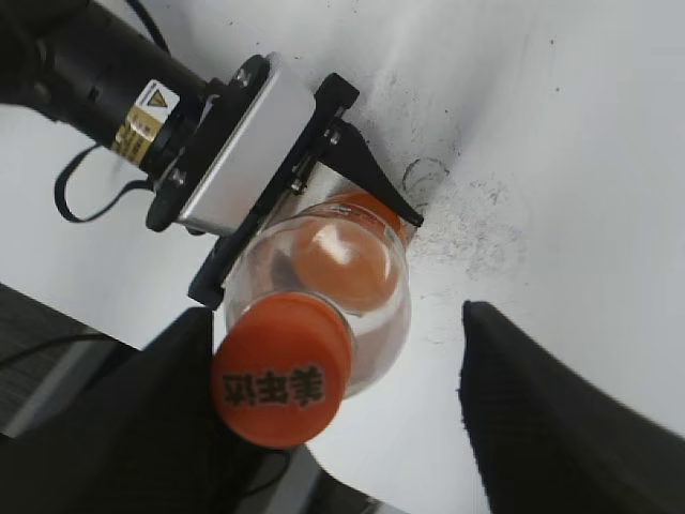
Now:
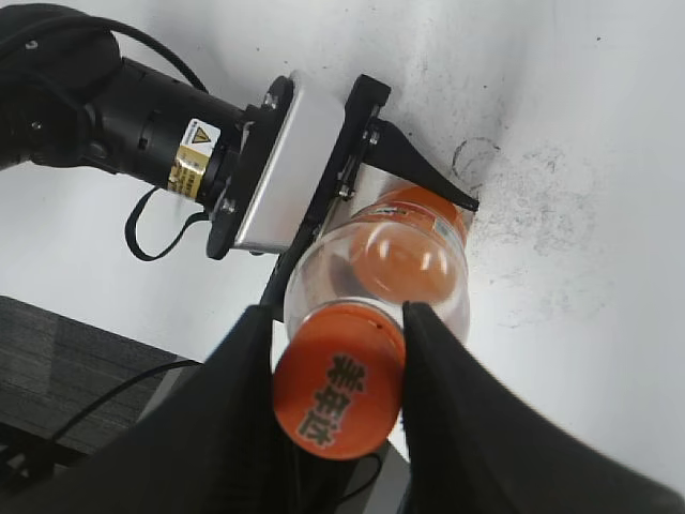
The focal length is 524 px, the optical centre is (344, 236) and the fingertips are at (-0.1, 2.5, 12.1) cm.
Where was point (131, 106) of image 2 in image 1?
[88, 52]
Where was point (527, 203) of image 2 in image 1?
[466, 229]
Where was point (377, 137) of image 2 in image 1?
[337, 138]
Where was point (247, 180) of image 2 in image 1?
[203, 154]
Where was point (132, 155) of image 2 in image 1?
[78, 105]
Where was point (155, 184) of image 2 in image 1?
[98, 141]
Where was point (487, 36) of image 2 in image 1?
[457, 64]
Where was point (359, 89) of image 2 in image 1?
[328, 87]
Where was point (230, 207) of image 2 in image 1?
[181, 178]
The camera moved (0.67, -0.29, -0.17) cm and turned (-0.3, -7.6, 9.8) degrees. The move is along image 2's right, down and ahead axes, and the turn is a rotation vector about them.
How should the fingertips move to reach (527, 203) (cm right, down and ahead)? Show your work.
Same point in image 1: (466, 229)
Lens distortion: small, but the parallax is too slight for a reliable depth
Depth by eye ≈ 32.3 cm
Right of the camera = (x - centre x) * depth / focal length = (527 - 344) * 32.3 / 524 = 11.3 cm
Down from the camera = (y - centre y) * depth / focal length = (203 - 236) * 32.3 / 524 = -2.0 cm
From the fingertips = (right, down, depth) - fingertips = (11.3, -2.0, 32.3) - (-0.1, 2.5, 12.1) = (11.4, -4.5, 20.2) cm
Would closing now pinch that exact spot? no
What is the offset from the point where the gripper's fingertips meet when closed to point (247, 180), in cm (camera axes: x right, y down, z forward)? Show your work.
Same point in image 1: (203, 154)
Lens distortion: small
Corrected for the turn = (203, 154) rotated by (0.3, 7.6, -9.8) degrees = (263, 172)
Shift in x = 263 - 247 = 16 px
Pixels from centre = 263 - 344 = -81 px
Depth = (focal length * move right - pixels from centre * move ahead) / shift = (524 * 0.67 - (-81) * (-0.17)) / 16 = (351.08 - 13.77) / 16 = 337.31 / 16 = 21.1 cm
Right of the camera = (x - centre x) * depth / focal length = (247 - 344) * 21.1 / 524 = -3.9 cm
Down from the camera = (y - centre y) * depth / focal length = (180 - 236) * 21.1 / 524 = -2.3 cm
From the fingertips = (right, down, depth) - fingertips = (-3.9, -2.3, 21.1) - (-0.1, 2.5, 12.1) = (-3.8, -4.8, 9.0) cm
Would closing now pinch that exact spot? no
